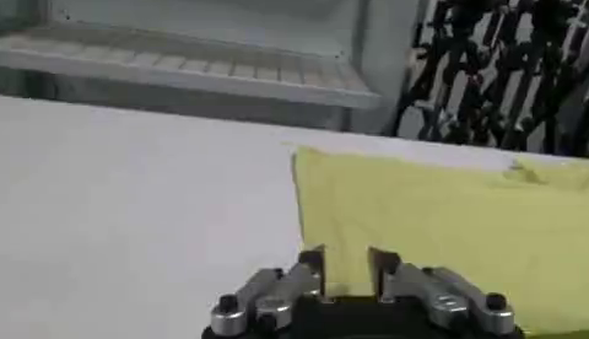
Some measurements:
[request] Tell me the distance between point (x=502, y=280) and point (x=284, y=26).
A) 76.0 centimetres
B) 112.6 centimetres
[reply] B
[request] Compared with point (x=284, y=26), is point (x=426, y=209) farther from the camera?
A) No
B) Yes
[reply] A
[request] What's the straight distance from point (x=141, y=161) over to point (x=309, y=19)?
A) 67.9 centimetres
B) 46.0 centimetres
C) 100.3 centimetres
D) 31.2 centimetres
[reply] C
